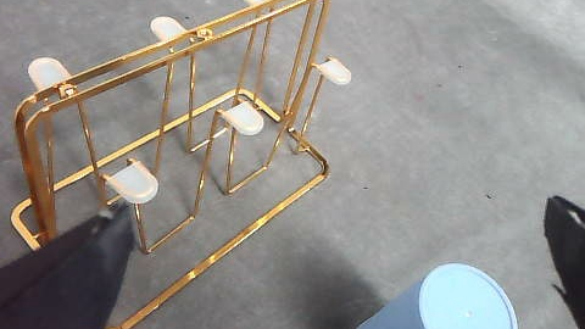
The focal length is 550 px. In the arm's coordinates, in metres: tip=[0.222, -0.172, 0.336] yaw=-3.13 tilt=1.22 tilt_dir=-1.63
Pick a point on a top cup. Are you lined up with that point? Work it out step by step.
Top cup: pixel (466, 317)
Going straight down, the gripper lands: below the picture
Error right in the picture ~ 0.103 m
Error up in the picture ~ 0.071 m
Picture right, in the arm's axes = (cos(yaw), sin(yaw)) = (cos(-3.13), sin(-3.13)) = (-1.000, -0.012)
Picture up, in the arm's axes = (-sin(yaw), cos(yaw)) = (0.012, -1.000)
Move = error right * picture right + error up * picture up = 0.103 * (-1.000, -0.012) + 0.071 * (0.012, -1.000) = (-0.102, -0.072) m
Goal = tip + move = (0.222, -0.172) + (-0.102, -0.072) = (0.120, -0.244) m
Distance to move = sqrt((-0.102)**2 + (-0.072)**2) = 0.125 m
Lined up (within 0.02 m)? 0.125 >= 0.02, so no
